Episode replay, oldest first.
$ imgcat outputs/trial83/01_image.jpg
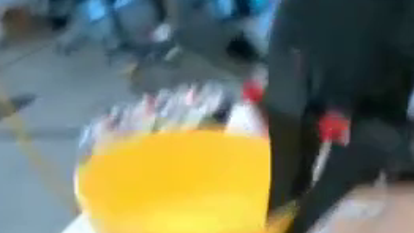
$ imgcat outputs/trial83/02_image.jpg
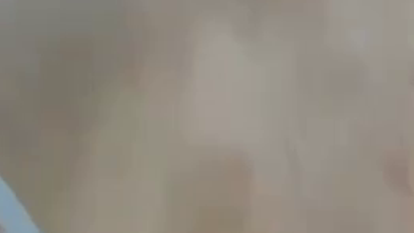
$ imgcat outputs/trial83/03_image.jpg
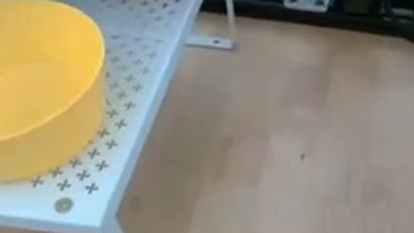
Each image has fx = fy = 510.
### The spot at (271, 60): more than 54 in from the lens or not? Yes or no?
No

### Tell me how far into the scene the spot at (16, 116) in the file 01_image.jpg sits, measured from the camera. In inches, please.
164.4 in

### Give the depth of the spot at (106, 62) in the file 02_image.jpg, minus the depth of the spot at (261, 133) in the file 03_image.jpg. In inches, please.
-4.8 in

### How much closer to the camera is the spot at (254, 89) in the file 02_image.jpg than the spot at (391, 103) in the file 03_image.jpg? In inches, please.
6.3 in

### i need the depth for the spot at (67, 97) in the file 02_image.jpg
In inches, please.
14.1 in

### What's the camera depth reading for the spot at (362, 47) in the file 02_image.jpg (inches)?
14.5 in

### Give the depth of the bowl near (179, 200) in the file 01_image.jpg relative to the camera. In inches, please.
12.4 in

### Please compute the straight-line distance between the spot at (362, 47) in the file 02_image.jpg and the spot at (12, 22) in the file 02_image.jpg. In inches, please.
10.1 in

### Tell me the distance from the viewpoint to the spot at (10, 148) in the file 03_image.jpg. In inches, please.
11.1 in

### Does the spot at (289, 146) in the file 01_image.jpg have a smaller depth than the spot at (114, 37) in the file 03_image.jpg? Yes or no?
Yes

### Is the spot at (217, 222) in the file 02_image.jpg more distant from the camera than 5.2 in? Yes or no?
Yes

